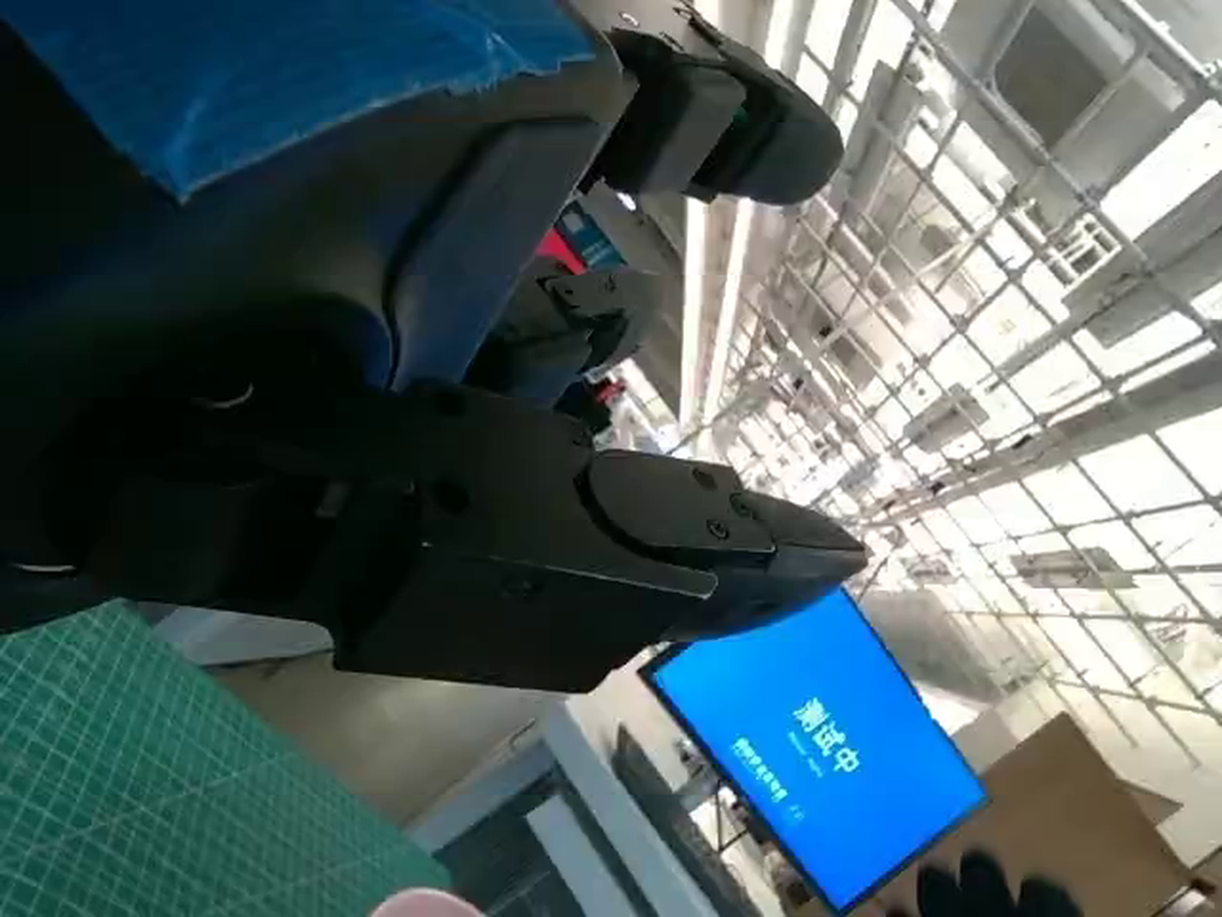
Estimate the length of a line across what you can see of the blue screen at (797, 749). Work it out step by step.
Real size: about 33.5 cm
Edge pixels: (738, 796), (900, 668)
Apparent size = sqrt((900 - 738)^2 + (796 - 668)^2) = 206 px
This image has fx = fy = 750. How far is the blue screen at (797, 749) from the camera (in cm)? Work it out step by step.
Depth = focal length * real size / apparent size = 750 * 33.5 / 206 = 122.0 cm
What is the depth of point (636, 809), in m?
1.012
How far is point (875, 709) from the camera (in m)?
1.203
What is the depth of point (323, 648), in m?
1.647
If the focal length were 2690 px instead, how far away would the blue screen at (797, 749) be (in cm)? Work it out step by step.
Depth = focal length * real size / apparent size = 2690 * 33.5 / 206 = 437.5 cm
